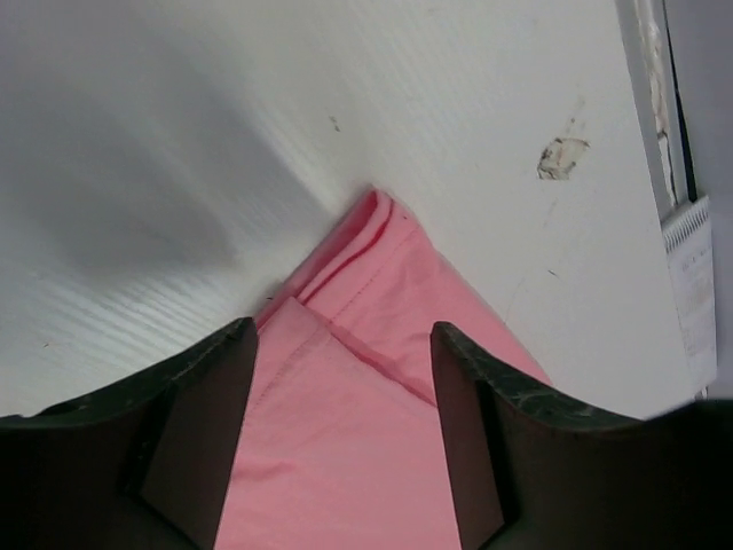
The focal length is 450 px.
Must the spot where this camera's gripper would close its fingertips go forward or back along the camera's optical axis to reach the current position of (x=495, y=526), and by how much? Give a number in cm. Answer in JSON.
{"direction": "back", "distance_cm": 7.1}

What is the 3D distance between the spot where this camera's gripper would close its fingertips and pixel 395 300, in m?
0.07

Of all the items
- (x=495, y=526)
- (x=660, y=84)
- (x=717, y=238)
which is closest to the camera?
(x=495, y=526)

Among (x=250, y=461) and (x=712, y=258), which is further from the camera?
(x=712, y=258)

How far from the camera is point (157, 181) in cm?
14.2

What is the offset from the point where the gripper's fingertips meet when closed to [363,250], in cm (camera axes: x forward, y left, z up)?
(3.4, -0.8, 2.9)

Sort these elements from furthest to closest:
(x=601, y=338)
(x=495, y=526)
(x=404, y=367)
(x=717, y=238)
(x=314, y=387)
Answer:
1. (x=717, y=238)
2. (x=601, y=338)
3. (x=404, y=367)
4. (x=314, y=387)
5. (x=495, y=526)

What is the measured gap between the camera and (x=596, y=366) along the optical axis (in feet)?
1.13

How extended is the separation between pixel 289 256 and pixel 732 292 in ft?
1.40

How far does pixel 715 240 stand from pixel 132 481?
1.437 ft

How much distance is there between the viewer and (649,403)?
43.7 cm

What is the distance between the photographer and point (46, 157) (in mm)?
126

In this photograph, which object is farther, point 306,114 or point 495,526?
point 306,114

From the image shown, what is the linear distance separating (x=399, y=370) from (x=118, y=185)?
0.514ft

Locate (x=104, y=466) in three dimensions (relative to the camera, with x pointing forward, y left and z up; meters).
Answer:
(0.063, 0.036, -0.026)

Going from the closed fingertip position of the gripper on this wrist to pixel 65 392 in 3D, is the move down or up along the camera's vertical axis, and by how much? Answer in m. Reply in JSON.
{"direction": "down", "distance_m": 0.024}

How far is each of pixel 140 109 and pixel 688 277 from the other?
1.384 ft

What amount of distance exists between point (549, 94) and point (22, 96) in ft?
0.64

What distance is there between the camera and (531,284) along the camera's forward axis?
0.26m

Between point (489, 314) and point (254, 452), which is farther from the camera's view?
point (489, 314)

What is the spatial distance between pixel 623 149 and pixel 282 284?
0.20 meters

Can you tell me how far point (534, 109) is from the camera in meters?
0.20

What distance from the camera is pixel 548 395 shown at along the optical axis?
8.5 centimetres

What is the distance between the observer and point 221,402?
114 mm

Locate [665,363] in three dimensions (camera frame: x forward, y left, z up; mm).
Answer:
(410, -284, -78)

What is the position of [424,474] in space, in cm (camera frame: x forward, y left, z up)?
(29.8, -4.4, -13.0)

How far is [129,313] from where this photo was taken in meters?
0.16
